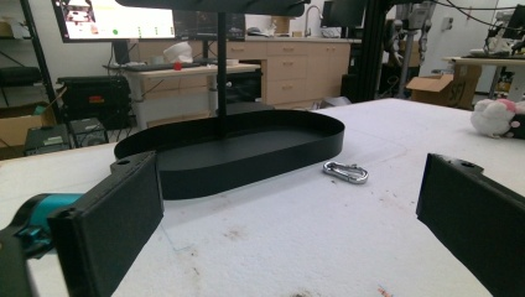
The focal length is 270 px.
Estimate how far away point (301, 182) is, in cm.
27.9
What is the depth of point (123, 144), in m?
0.304
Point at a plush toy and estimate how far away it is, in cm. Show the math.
Pixel: (494, 113)
Endpoints: (497, 99), (497, 136)
Size in the image = 136 - 99 = 37 px
True size ≈ 5.7 cm
Depth = focal length * true size / size in the image = 270 * 5.7 / 37 = 41.6 cm
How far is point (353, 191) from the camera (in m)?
0.263
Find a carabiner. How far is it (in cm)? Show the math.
Pixel: (351, 173)
Endpoints: (323, 166), (366, 177)
Size in the image = sqrt((366 - 323)^2 + (177 - 166)^2) = 44 px
True size ≈ 4.6 cm
Depth = focal length * true size / size in the image = 270 * 4.6 / 44 = 28.2 cm
